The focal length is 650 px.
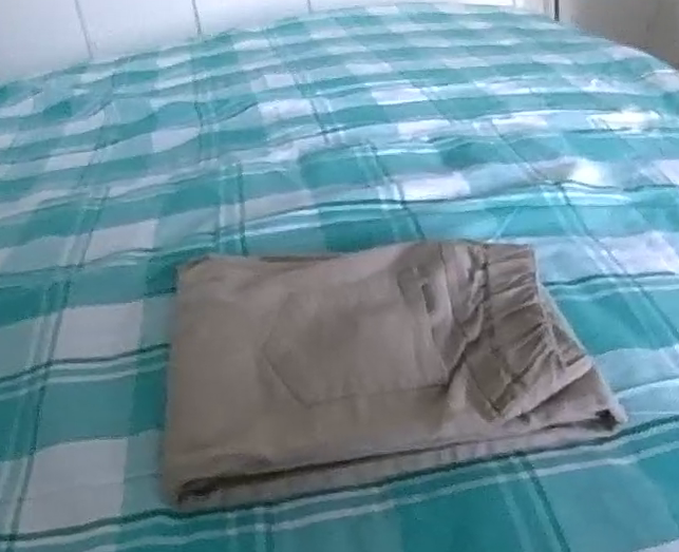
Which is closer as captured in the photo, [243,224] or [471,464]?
[471,464]

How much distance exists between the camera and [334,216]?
0.671 m

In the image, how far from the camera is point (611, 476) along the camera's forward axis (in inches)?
14.96

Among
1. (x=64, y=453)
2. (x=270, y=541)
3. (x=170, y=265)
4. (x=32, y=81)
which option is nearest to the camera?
(x=270, y=541)

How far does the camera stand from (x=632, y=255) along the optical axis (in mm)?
595

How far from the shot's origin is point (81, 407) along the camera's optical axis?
0.469 m

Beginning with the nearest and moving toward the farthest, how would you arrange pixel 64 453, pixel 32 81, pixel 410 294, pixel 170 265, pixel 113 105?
pixel 64 453 → pixel 410 294 → pixel 170 265 → pixel 113 105 → pixel 32 81

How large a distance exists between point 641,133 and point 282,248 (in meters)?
0.569

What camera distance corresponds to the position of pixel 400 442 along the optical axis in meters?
0.397

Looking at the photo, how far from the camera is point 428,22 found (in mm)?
1472

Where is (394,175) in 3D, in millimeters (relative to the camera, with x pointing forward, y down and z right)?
(745, -116, 64)

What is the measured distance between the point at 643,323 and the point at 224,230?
0.419m

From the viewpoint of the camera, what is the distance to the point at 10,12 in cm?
194.3

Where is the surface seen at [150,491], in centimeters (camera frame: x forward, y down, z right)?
(39.9, 14.0, -12.4)

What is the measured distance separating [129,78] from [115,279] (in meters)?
0.836

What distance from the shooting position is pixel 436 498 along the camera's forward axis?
376 mm

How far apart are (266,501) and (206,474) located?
0.137 feet

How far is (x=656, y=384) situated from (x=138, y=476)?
1.263 feet

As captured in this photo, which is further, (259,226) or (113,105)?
(113,105)

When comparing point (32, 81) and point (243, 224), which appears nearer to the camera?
point (243, 224)

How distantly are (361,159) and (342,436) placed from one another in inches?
18.10

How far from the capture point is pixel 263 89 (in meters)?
1.091

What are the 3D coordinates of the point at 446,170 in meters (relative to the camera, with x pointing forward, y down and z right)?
(0.756, -0.126, 0.126)
